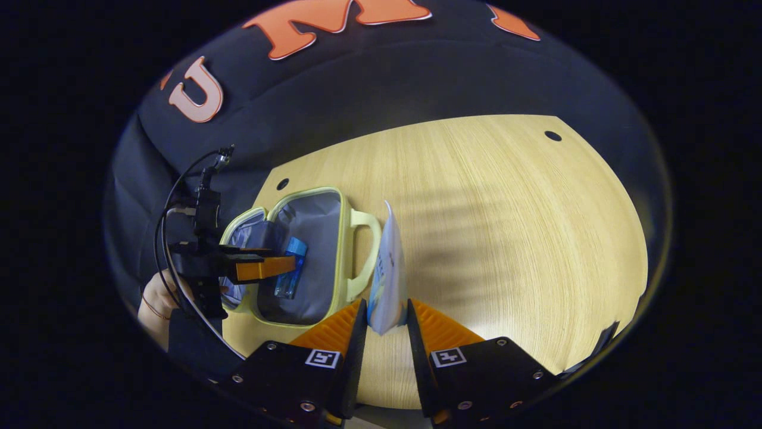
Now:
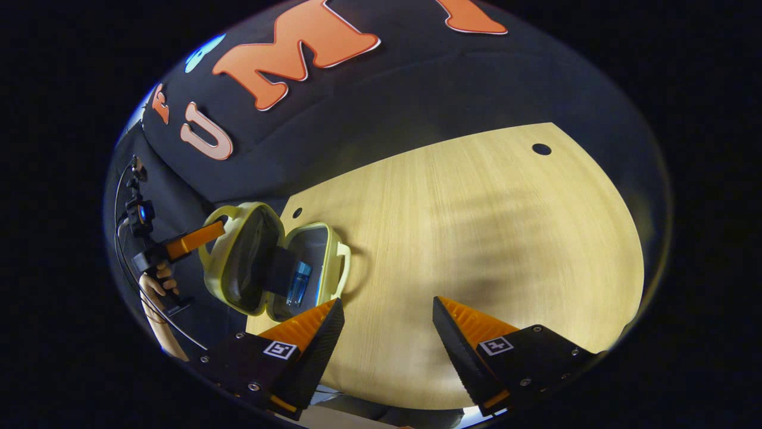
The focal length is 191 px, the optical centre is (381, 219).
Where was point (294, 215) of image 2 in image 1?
[278, 187]
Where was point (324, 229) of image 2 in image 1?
[331, 194]
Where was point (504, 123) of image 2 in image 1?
[517, 110]
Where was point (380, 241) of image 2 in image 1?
[402, 210]
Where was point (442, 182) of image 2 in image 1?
[464, 153]
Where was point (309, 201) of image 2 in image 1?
[298, 172]
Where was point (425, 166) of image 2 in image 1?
[441, 138]
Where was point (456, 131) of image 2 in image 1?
[473, 109]
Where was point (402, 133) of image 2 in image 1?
[420, 102]
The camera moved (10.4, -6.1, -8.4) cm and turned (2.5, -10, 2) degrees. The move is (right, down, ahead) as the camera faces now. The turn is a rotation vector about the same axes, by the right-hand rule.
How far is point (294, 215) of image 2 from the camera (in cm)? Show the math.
Same point in image 1: (278, 187)
Lens distortion: too large to triangulate
Depth by eye: about 70.2 cm
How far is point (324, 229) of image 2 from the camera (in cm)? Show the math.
Same point in image 1: (331, 194)
Lens distortion: small
With the camera's turn undone = (331, 194) rotated by (-2.5, 10, -2) degrees = (365, 204)
Parallax in x = 365 - 324 = 41 px
Pixels from centre = 365 - 381 = -16 px
Depth = (focal length * move right - pixels from centre * move ahead) / parallax = (191 * 10.4 - (-16) * (-8.4)) / 41 = (1986.4 - 134.4) / 41 = 1852 / 41 = 45.2 cm
